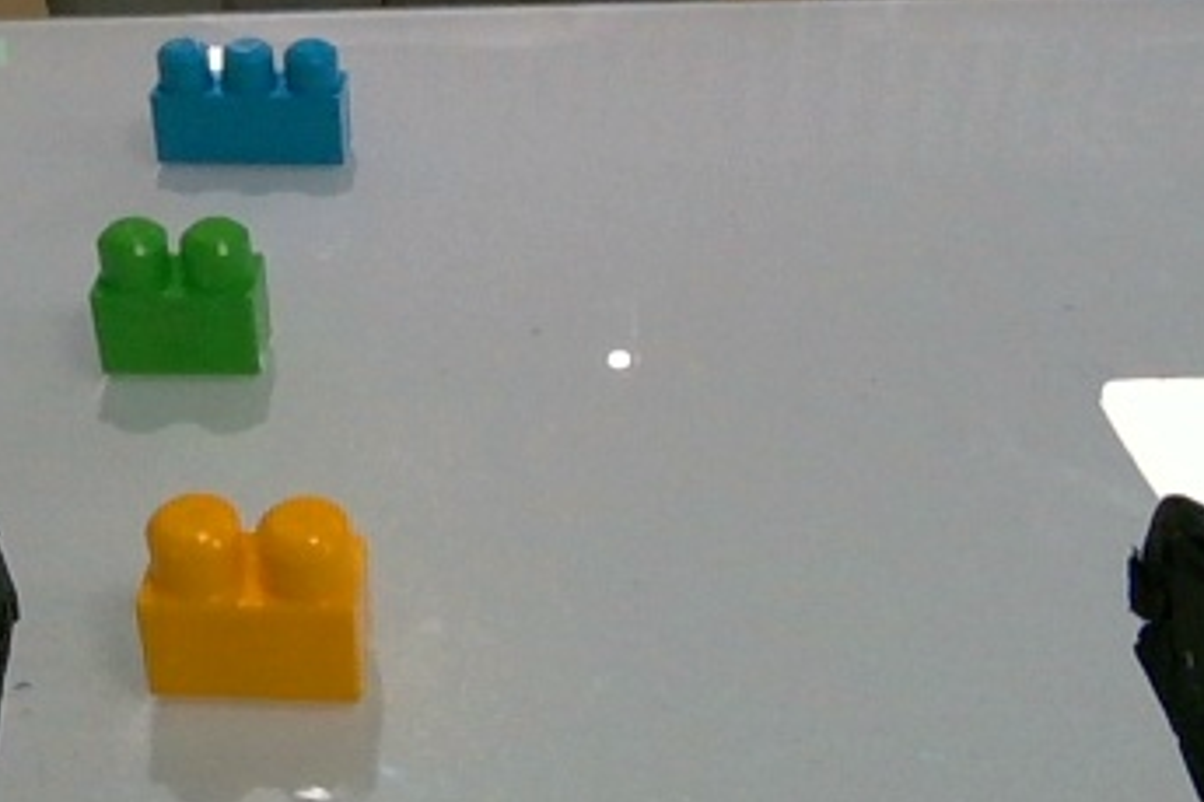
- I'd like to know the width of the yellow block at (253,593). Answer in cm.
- 6.5 centimeters
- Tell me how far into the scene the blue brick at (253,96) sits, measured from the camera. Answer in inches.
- 27.0 inches
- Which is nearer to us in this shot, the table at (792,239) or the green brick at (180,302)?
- The green brick
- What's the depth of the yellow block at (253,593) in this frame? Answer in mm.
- 395 millimeters
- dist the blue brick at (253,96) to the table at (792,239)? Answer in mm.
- 265 millimeters
